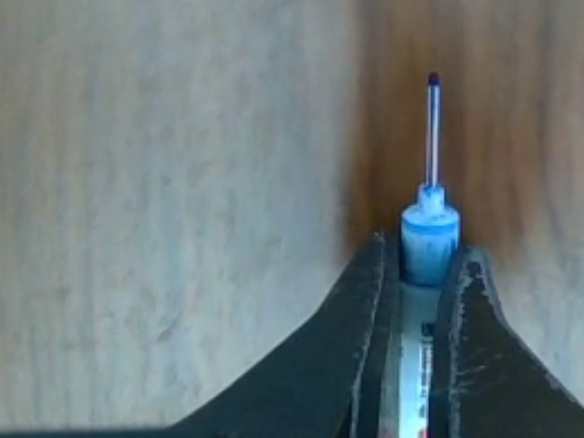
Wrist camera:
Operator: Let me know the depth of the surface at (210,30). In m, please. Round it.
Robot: That's 0.14 m.
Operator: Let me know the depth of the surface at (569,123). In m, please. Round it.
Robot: That's 0.14 m.
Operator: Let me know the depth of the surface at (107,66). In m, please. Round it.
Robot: That's 0.15 m.
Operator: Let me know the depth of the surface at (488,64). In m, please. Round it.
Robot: That's 0.14 m.
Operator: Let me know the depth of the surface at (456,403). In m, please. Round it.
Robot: That's 0.08 m.
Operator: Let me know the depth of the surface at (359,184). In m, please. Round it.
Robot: That's 0.15 m.
